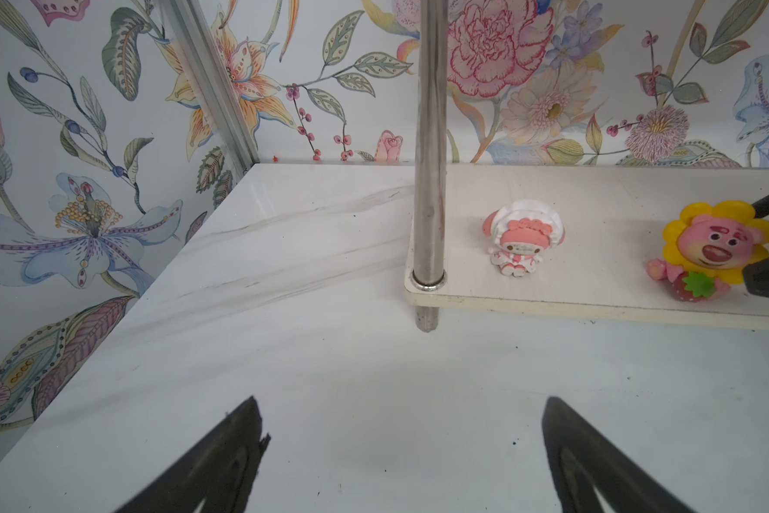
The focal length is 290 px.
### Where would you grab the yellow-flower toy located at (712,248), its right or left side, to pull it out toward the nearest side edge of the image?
Right.

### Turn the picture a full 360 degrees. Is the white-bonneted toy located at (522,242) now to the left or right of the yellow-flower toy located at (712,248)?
Left.

